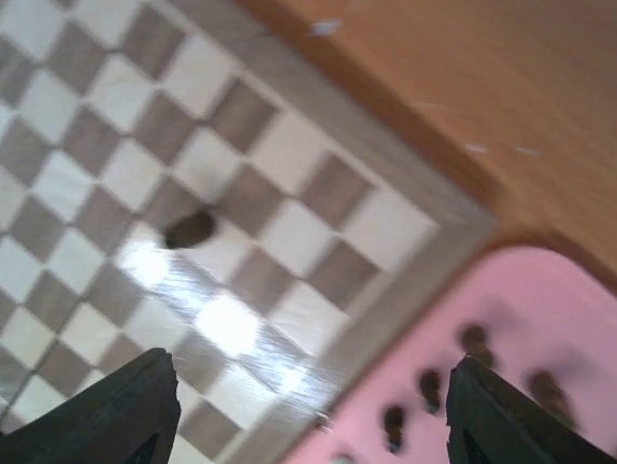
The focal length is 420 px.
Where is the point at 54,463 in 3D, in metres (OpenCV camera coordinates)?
(-0.032, 0.029, 0.053)

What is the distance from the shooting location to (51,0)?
0.696 feet

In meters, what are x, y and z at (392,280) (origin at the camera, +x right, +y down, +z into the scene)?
(0.042, 0.024, 0.211)

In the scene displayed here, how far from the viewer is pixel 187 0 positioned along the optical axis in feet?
0.660

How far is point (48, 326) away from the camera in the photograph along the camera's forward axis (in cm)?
24.6

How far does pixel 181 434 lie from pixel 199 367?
0.046 meters

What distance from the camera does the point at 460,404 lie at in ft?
0.280

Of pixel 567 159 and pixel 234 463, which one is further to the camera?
pixel 234 463

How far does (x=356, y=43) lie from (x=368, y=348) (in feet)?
0.519

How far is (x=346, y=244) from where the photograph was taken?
211 mm

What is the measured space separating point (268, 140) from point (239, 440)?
0.557 feet

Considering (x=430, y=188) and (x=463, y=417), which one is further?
(x=430, y=188)

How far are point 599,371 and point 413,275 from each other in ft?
0.389

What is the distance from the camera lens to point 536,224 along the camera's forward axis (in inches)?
8.59

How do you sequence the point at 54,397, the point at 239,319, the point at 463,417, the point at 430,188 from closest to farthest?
1. the point at 463,417
2. the point at 430,188
3. the point at 239,319
4. the point at 54,397

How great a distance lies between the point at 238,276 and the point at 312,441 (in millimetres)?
116

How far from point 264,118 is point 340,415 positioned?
0.173 m

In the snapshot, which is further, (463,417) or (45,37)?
(45,37)

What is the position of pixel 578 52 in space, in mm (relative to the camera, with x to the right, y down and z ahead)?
(132, -87, 201)

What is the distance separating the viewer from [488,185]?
0.717ft

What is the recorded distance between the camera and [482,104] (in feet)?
0.696

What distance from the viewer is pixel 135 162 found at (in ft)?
0.720

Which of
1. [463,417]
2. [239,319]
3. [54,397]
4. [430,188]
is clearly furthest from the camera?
[54,397]
